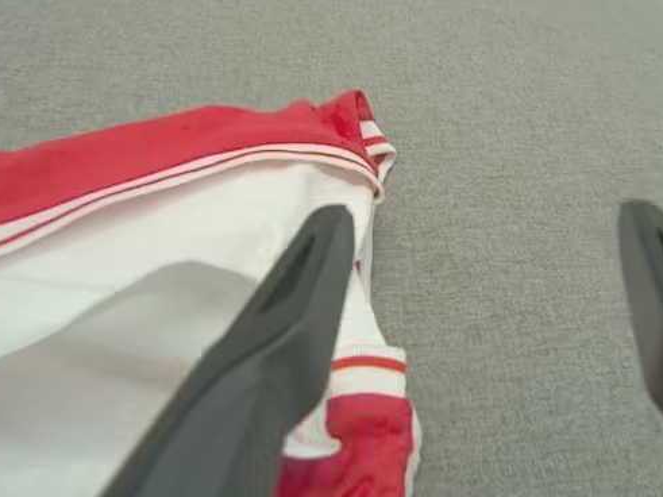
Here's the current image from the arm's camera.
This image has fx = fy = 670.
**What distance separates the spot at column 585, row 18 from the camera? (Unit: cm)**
40.9 cm

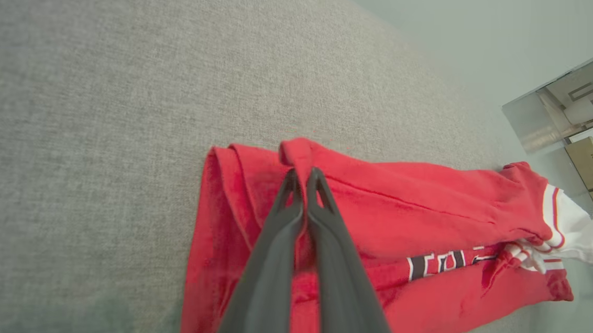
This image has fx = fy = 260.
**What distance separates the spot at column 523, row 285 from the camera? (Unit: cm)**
25.4 cm

